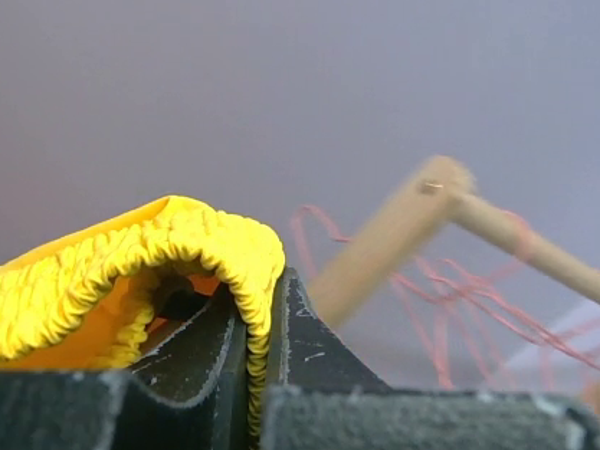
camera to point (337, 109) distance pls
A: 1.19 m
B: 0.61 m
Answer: B
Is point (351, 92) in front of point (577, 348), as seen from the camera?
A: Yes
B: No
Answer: A
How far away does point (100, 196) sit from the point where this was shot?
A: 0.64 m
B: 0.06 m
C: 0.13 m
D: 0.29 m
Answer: A
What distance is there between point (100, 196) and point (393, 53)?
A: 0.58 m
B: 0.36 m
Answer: B
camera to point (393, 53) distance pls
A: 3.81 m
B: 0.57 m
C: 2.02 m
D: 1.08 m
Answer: B
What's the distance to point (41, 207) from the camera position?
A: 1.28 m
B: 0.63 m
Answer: B
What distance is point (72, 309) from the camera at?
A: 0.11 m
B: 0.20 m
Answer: A
